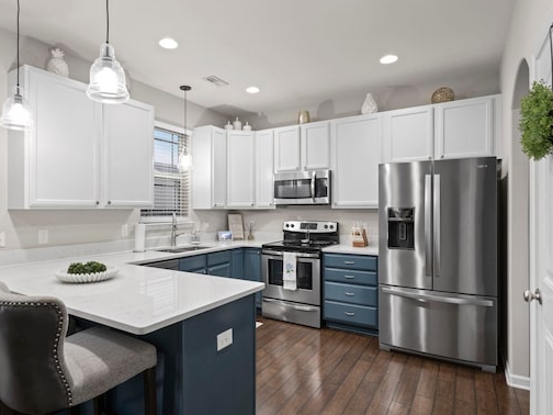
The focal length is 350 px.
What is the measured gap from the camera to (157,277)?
222 cm

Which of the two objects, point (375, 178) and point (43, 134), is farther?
point (375, 178)

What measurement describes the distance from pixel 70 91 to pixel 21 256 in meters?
1.39

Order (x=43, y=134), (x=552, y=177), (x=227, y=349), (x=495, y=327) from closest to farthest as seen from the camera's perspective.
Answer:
(x=552, y=177)
(x=227, y=349)
(x=43, y=134)
(x=495, y=327)

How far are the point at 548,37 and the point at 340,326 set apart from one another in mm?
3182

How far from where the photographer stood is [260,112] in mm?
5129

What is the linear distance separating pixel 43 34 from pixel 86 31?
1.21 feet

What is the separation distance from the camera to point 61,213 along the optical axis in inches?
115

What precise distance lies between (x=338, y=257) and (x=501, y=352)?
5.33 feet

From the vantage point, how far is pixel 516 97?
269 cm

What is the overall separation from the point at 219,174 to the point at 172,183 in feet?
2.15

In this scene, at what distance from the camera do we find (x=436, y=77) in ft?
12.8

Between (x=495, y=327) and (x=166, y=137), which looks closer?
(x=495, y=327)

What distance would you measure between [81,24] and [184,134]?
1.99 m

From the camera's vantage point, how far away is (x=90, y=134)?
287 centimetres

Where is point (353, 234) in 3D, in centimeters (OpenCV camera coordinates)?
(92, 32, 428)

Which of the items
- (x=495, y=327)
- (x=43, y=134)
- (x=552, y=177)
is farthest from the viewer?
(x=495, y=327)

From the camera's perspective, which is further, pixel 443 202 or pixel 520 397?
pixel 443 202

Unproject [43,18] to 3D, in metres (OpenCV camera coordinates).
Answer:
(-1.73, -1.40, 2.41)

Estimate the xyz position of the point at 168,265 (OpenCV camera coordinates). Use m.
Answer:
(-1.05, 0.56, 3.28)

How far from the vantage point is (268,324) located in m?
4.06

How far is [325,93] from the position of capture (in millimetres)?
4379

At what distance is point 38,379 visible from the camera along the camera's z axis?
3.72ft
